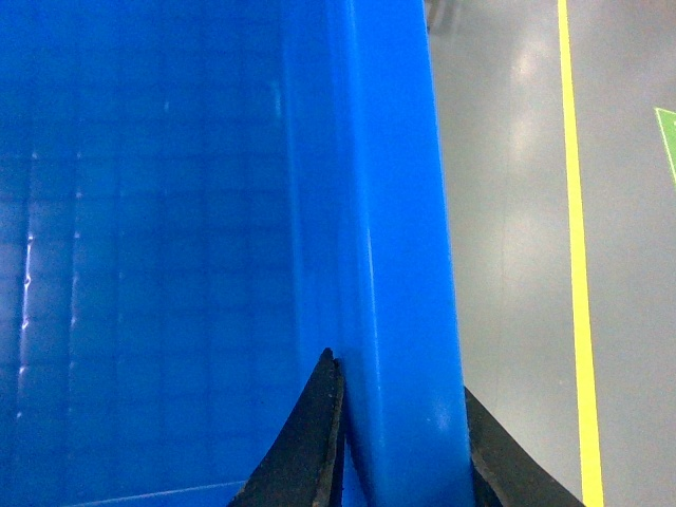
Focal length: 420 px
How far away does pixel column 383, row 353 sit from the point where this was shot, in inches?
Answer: Approximately 3 in.
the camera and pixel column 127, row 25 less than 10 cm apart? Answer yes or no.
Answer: No.
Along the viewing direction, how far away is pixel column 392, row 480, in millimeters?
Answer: Approximately 66 mm.
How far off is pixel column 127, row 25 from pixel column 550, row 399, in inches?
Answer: Approximately 50 in.
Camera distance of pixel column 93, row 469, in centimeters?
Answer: Approximately 20 cm.
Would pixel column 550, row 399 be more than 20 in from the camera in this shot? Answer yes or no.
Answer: Yes.
